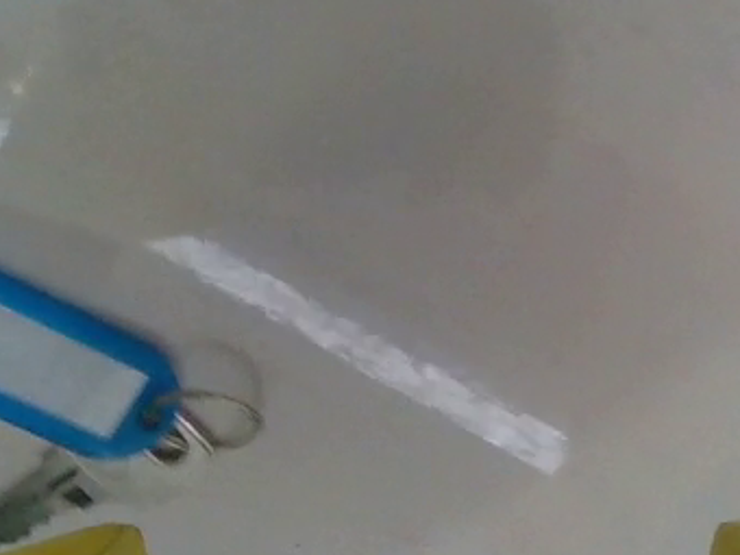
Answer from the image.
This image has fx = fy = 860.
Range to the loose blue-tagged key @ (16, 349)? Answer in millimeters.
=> 134
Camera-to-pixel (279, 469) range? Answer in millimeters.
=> 150
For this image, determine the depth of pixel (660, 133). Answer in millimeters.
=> 125
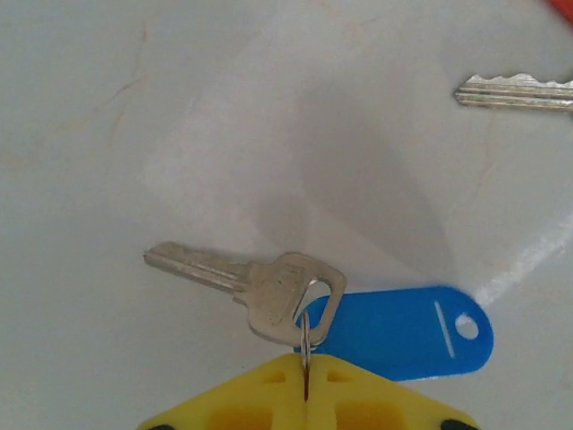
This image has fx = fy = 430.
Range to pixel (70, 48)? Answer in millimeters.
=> 109
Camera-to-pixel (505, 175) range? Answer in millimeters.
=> 101
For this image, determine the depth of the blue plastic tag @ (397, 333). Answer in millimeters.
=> 101
